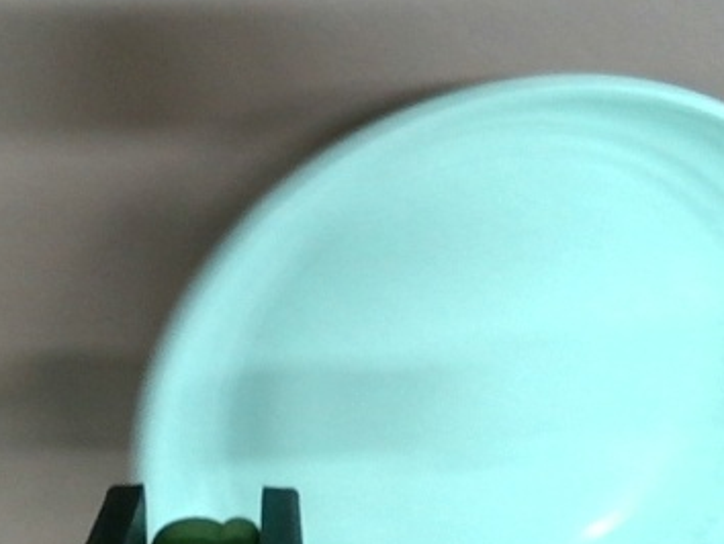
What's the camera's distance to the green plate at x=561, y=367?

The distance from the camera to the green plate at x=561, y=367 comes out to 9.1 in.

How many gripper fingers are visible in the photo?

Two gripper fingers.

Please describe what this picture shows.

The picture shows a close view of a round, pale turquoise dish on a greyish-brown surface, with dark gripper fingers and a green object between them at the bottom edge.

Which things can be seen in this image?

A turquoise dish, a greyish-brown surface, two dark gripper fingers and a partly visible green object.

